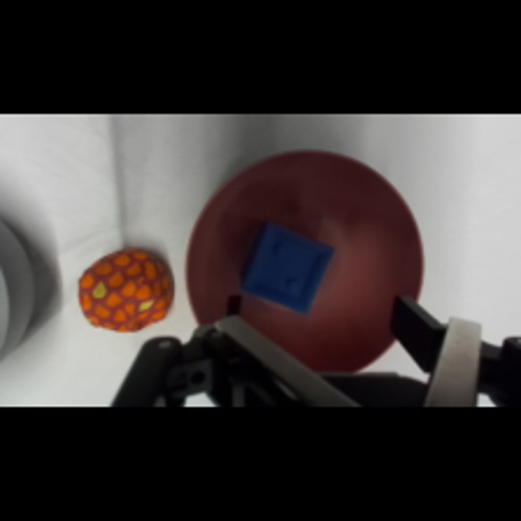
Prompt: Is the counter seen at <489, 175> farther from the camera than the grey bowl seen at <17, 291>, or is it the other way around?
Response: The counter.

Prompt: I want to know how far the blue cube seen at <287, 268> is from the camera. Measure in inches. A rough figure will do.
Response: 9 in.

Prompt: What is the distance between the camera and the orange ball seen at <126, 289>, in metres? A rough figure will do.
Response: 0.20 m.

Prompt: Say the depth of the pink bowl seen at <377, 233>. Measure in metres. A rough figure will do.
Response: 0.23 m.

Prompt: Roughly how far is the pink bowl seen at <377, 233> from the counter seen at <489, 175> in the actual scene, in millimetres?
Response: 134 mm.

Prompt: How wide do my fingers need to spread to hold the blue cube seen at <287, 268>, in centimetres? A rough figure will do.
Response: 6 cm.

